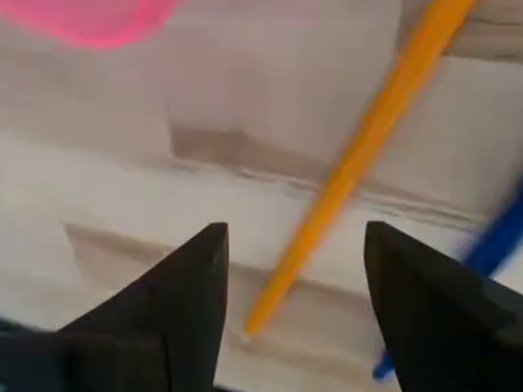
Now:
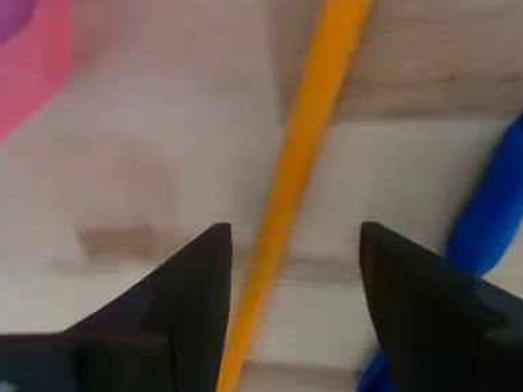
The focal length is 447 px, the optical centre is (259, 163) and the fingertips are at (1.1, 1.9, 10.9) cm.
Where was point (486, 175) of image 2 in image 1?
out of view
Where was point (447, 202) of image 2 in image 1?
out of view
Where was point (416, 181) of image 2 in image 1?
[507, 123]
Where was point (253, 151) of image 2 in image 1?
[355, 78]
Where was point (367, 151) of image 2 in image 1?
[470, 87]
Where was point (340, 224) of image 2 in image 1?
[422, 157]
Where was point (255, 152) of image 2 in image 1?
[358, 79]
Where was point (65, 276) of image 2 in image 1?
[146, 170]
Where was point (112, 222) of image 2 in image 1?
[207, 124]
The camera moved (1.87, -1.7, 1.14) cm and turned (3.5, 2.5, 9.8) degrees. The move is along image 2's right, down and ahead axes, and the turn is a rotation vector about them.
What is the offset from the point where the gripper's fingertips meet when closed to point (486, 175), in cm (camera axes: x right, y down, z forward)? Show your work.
In image 1: out of view, so can't triangulate
Depth by eye ≈ 9.4 cm
Right of the camera = (x − centre x) × depth ÷ focal length = (486 − 259) × 9.4 ÷ 447 = 4.8 cm
Down from the camera = (y − centre y) × depth ÷ focal length = (175 − 163) × 9.4 ÷ 447 = 0.3 cm
From the fingertips = (right, down, depth) − fingertips = (4.8, 0.3, 9.4) − (1.1, 1.9, 10.9) = (3.7, -1.6, -1.5) cm
Between the fingers? no
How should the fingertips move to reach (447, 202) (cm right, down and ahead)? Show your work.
In image 1: out of view, so can't triangulate
Depth by eye ≈ 10.1 cm
Right of the camera = (x − centre x) × depth ÷ focal length = (447 − 259) × 10.1 ÷ 447 = 4.2 cm
Down from the camera = (y − centre y) × depth ÷ focal length = (202 − 163) × 10.1 ÷ 447 = 0.9 cm
From the fingertips = (right, down, depth) − fingertips = (4.2, 0.9, 10.1) − (1.1, 1.9, 10.9) = (3.1, -1.0, -0.8) cm
Between the fingers? maybe
